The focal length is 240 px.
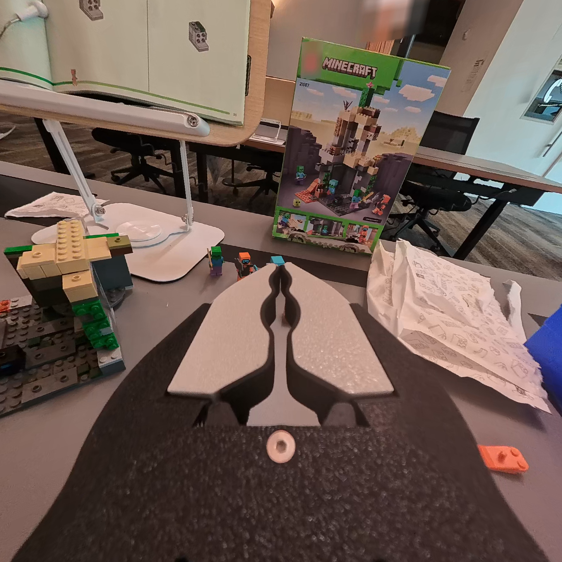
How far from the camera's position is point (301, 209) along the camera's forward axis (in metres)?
0.400

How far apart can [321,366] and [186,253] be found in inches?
12.82

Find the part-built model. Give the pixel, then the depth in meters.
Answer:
(61, 304), 0.237 meters

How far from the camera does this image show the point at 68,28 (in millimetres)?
224

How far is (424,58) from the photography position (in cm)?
459.3

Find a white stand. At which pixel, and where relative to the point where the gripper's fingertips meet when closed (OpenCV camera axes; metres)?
(170,246), offset (-0.167, -0.043, 0.212)

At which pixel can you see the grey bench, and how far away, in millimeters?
[36,456], 155 millimeters

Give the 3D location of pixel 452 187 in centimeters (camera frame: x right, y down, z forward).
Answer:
(108.3, -59.2, 149.3)

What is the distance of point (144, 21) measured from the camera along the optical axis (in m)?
0.230

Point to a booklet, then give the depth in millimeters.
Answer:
[137,54], 234 millimeters

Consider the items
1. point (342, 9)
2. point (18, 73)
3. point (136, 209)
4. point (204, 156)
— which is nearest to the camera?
point (18, 73)

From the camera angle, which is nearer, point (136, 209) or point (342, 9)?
point (136, 209)

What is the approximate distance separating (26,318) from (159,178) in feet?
8.823

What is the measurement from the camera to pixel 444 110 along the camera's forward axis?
13.029ft

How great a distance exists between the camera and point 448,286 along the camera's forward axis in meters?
0.343

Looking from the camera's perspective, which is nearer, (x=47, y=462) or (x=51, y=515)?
(x=51, y=515)

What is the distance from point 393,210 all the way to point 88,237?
3.213m

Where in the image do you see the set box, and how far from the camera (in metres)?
(359, 152), 0.349 metres

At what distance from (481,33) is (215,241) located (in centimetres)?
554.5

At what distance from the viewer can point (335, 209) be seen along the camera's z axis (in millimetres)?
396

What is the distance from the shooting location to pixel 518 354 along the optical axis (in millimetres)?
270

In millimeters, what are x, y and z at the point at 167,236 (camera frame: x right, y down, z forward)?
(-178, -70, 370)

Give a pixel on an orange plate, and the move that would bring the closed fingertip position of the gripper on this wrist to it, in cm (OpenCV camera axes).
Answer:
[503, 457], offset (18.2, 15.4, 4.9)
